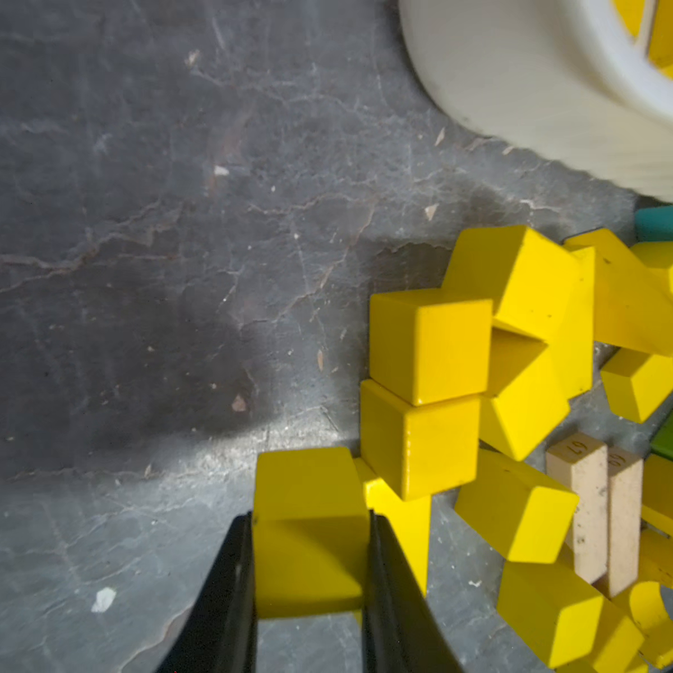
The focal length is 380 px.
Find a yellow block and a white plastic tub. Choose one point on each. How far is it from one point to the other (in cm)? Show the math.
Yellow block: pixel (311, 515), depth: about 7.9 cm
White plastic tub: pixel (535, 71), depth: about 9.0 cm
Offset across the image: about 10.9 cm
Depth offset = 9.0 - 7.9 = 1.1 cm
Total distance = sqrt(offset across the image^2 + depth offset^2) = sqrt(10.9^2 + 1.1^2) = 11.0 cm
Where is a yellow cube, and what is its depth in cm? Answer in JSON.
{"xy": [510, 267], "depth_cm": 12.1}
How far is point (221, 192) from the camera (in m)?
0.112
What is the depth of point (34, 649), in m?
0.115
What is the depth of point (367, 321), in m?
0.137
